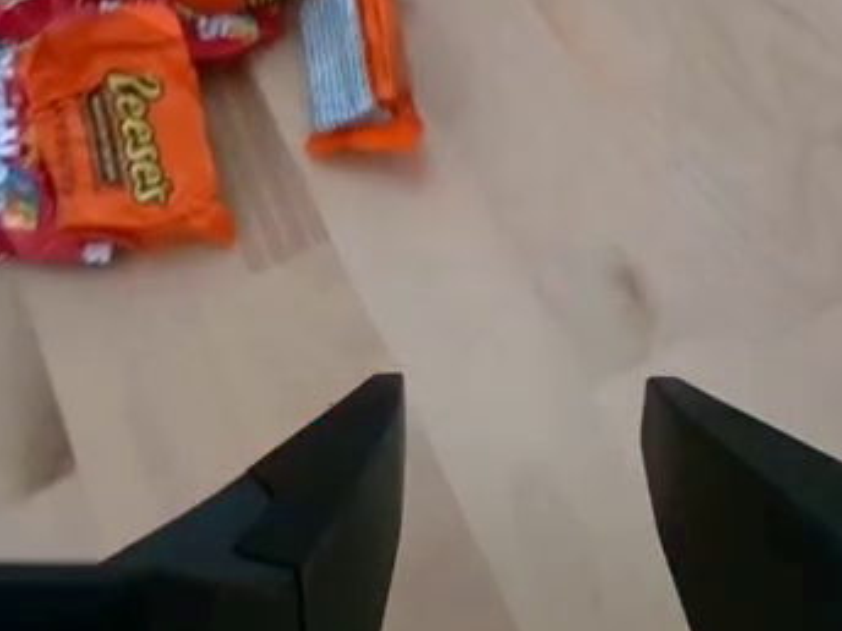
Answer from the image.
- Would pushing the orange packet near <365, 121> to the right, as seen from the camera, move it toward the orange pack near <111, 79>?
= no
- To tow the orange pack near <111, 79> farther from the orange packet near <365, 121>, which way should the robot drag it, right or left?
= left
